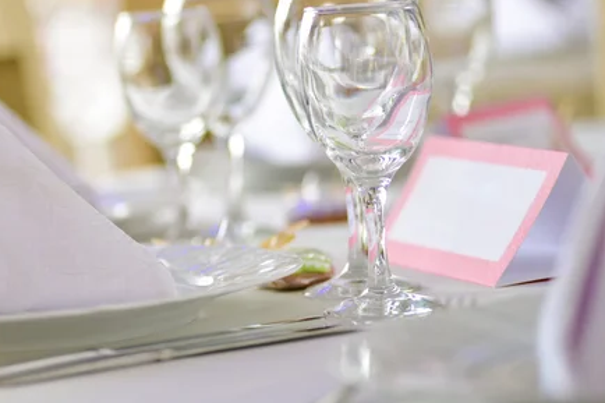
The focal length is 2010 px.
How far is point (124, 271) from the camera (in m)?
0.993
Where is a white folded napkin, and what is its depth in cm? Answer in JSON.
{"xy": [4, 230], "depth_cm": 98.9}
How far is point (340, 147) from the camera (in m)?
1.023
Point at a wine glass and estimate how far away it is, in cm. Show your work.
Pixel: (368, 123)
Edges: (360, 6), (382, 318)
Size in the image = √((382 - 360)² + (318 - 6)²) = 313 px
True size ≈ 15.7 cm
Distance = focal length × true size / size in the image = 2010 × 15.7 / 313 = 100.8 cm
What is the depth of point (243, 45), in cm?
133.4
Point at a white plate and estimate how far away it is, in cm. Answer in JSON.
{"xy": [108, 318], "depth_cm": 96.7}
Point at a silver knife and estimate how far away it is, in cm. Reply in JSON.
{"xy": [142, 354], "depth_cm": 95.8}
